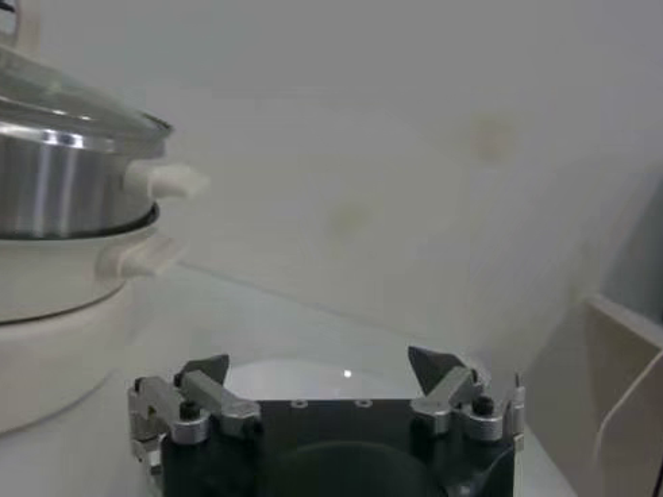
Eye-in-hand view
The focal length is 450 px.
From the camera, how far is the surface at 209,96? Roughly is fine. -> 64 cm
Determine whether the surface at 378,64 is positioned at a distance of less than 30 cm from the camera. -> no
Give me the range from the camera to the surface at 83,165. Roughly is fine. -> 26 cm
Tell me the distance from the viewpoint to the surface at 492,164. Roughly is fine. -> 67 cm
What is the depth value of the surface at 554,35? Roughly is fine. -> 64 cm
What's the depth of the surface at 428,84 in this frame? Roughly is fine. -> 64 cm
how far away is the surface at 529,216 from the camera in this shot
Roughly is fine. -> 69 cm
